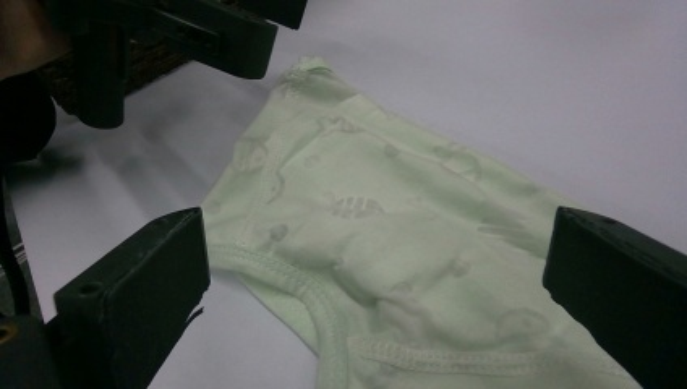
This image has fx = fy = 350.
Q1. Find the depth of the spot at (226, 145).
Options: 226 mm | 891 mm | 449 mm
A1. 226 mm

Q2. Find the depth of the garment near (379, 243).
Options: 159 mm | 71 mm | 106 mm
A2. 159 mm

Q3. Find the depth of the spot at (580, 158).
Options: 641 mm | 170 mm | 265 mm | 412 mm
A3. 170 mm

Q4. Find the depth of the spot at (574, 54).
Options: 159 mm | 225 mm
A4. 225 mm

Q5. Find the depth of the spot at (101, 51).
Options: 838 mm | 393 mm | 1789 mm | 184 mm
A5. 184 mm

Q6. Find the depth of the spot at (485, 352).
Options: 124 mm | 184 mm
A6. 124 mm

